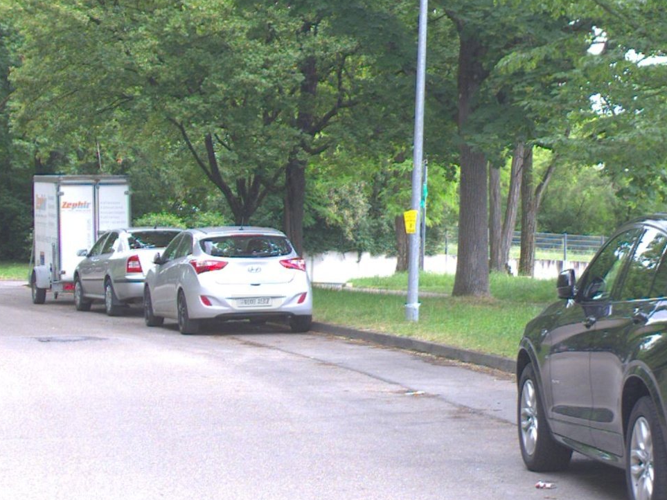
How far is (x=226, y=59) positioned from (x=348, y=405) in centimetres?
2205

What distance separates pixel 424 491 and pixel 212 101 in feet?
94.1

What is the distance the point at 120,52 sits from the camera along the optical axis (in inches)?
1664

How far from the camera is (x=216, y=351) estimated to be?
29.4 metres

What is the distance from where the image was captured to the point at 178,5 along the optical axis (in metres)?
51.5

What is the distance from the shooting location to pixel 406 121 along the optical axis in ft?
140

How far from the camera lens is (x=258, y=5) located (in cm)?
3906

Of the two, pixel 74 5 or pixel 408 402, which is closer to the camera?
pixel 408 402

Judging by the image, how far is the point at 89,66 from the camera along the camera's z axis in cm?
4437

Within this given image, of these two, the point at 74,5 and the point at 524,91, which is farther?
the point at 74,5

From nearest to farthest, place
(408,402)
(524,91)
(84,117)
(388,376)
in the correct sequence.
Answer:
(408,402) < (388,376) < (524,91) < (84,117)

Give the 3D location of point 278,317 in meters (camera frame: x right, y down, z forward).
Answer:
(-0.75, 0.91, 32.11)

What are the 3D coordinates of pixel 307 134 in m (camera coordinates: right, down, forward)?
(-0.52, -2.32, 48.10)

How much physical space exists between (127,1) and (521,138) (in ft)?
43.6

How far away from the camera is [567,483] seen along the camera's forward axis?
14.3 m

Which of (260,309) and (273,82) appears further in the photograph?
(273,82)

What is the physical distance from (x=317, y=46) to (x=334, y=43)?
0.32 m

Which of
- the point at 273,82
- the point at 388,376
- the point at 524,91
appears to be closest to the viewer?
the point at 388,376

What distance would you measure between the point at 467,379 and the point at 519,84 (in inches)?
312

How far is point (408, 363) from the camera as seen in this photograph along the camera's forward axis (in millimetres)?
26658

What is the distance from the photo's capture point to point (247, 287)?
1261 inches

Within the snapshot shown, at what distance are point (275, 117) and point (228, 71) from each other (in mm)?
1179

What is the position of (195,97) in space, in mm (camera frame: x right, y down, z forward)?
(-2458, -2696, 42377)
